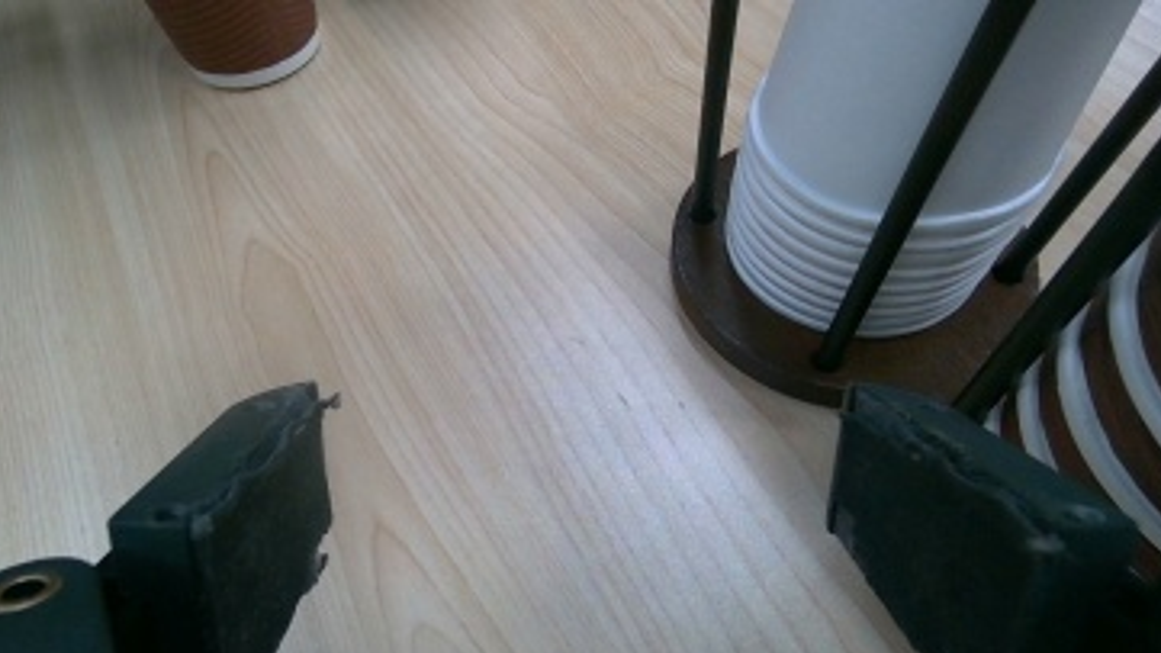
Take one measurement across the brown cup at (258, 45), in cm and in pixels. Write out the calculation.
True size ≈ 5.9 cm
Edge pixels: (175, 45), (316, 45)
Size in the image = 316 − 175 = 141 px
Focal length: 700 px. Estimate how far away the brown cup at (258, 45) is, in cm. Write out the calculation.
Depth = focal length × true size ÷ size in the image = 700 × 5.9 ÷ 141 = 29.3 cm
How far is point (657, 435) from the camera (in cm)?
20.3
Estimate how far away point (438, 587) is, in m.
0.19
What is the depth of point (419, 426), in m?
0.21
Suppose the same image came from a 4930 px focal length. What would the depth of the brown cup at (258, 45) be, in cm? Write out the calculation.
Depth = focal length × true size ÷ size in the image = 4930 × 5.9 ÷ 141 = 206.3 cm
